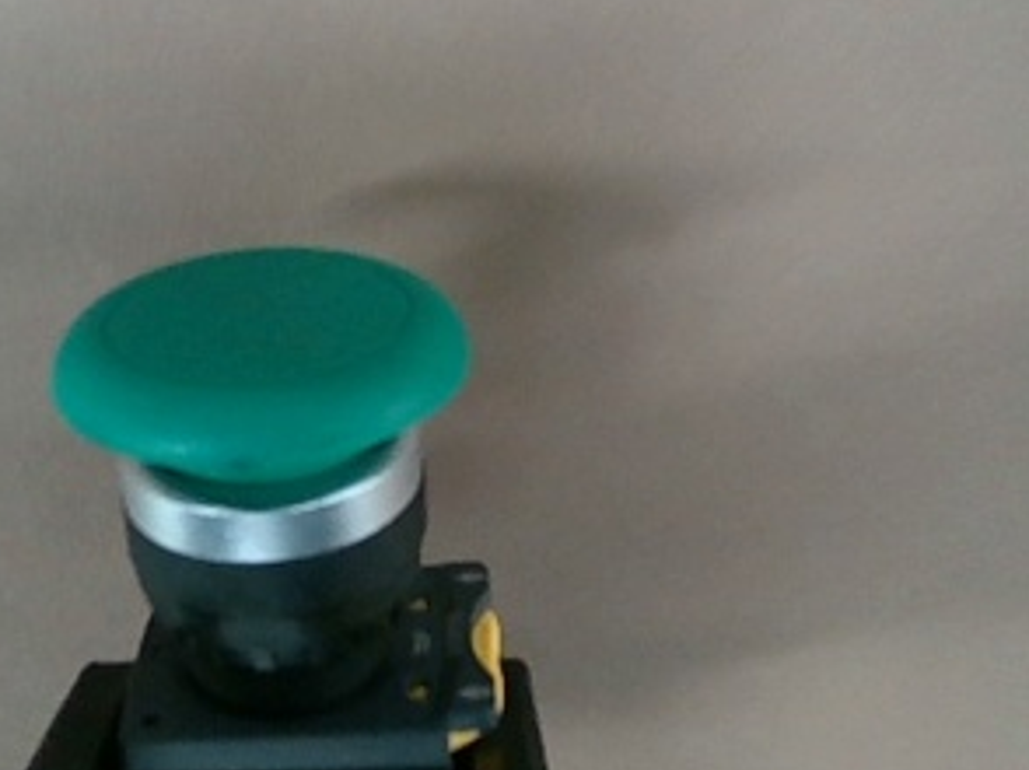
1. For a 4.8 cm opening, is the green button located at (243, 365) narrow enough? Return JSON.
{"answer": true}
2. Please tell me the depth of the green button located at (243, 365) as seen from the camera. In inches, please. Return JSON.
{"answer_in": 4.6}
